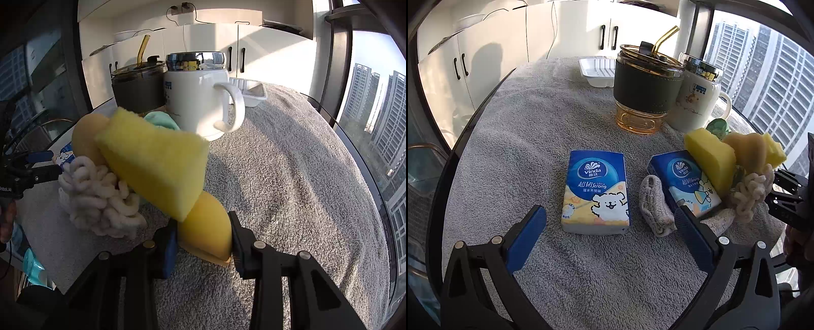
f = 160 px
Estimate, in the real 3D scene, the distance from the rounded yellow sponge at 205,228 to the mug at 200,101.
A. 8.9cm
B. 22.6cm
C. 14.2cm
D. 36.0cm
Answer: C. 14.2cm
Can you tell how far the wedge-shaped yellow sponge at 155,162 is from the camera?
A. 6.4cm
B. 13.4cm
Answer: A. 6.4cm
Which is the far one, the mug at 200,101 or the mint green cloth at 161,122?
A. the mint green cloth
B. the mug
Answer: B. the mug
